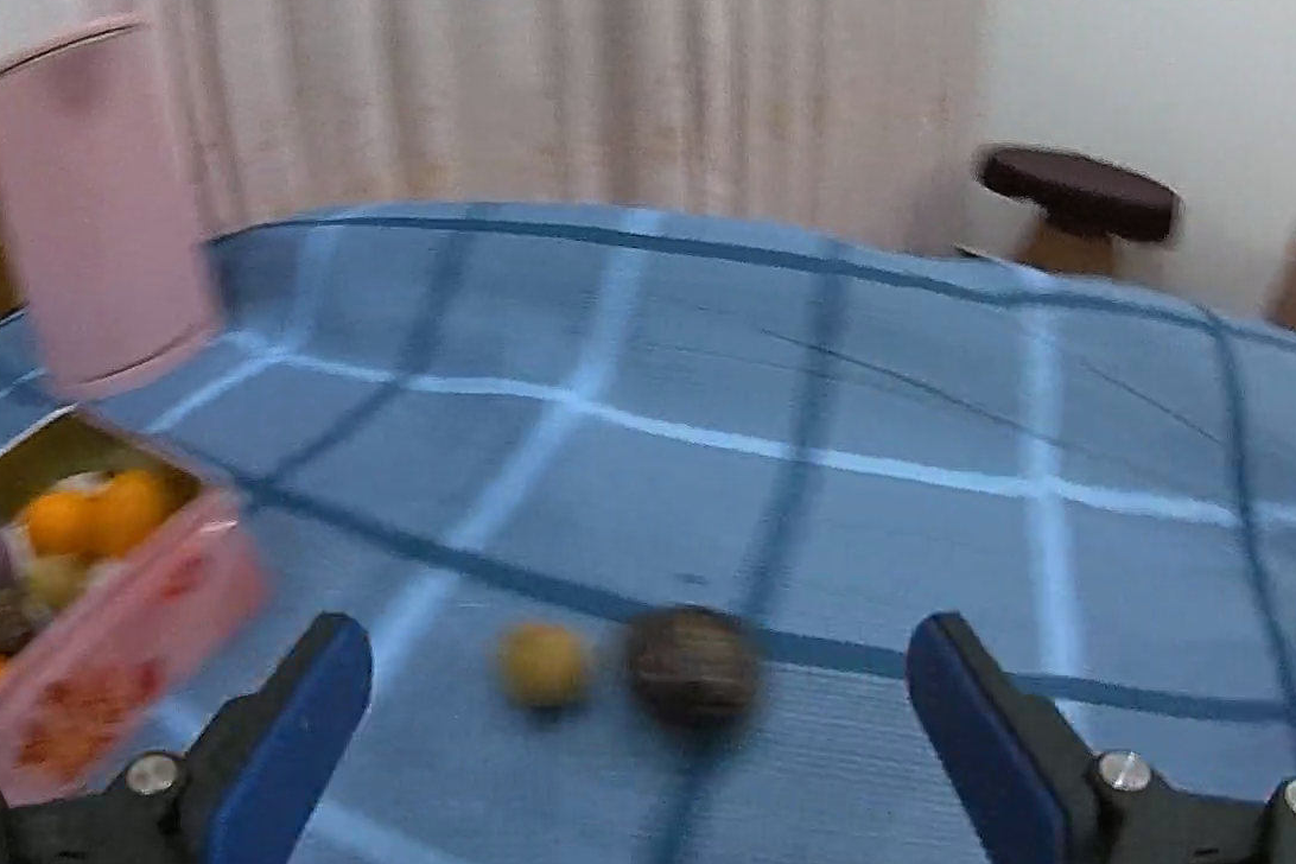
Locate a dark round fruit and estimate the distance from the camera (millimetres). (693, 664), 182mm
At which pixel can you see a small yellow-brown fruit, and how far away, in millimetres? (544, 664), 191mm
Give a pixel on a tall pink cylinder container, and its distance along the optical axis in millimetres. (91, 205), 323mm
